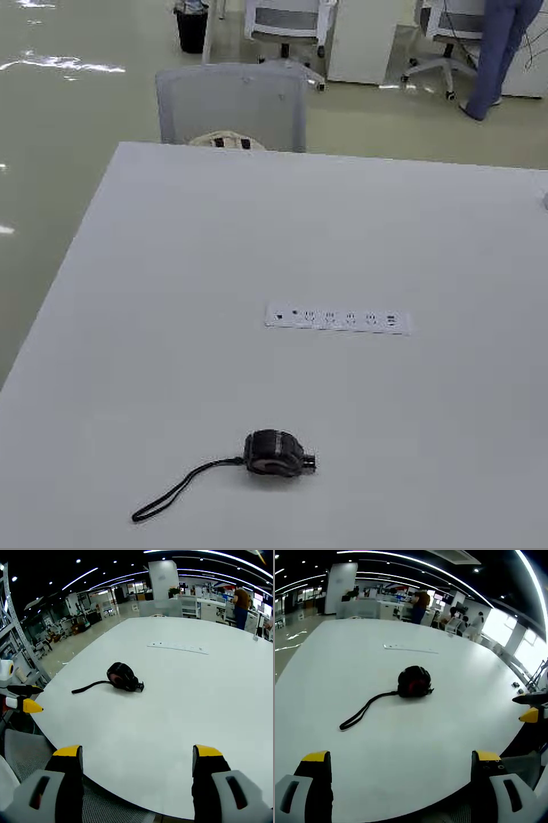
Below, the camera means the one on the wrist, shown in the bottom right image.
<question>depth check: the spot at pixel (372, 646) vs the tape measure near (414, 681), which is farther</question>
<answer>spot at pixel (372, 646)</answer>
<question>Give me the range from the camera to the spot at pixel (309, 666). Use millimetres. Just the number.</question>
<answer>316</answer>
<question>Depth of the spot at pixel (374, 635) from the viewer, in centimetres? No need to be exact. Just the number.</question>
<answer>63</answer>
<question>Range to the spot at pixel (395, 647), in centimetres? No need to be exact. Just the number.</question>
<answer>56</answer>
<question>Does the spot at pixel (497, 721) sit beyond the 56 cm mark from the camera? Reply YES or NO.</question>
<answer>NO</answer>
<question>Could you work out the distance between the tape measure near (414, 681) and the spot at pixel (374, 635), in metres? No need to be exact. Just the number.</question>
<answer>0.48</answer>
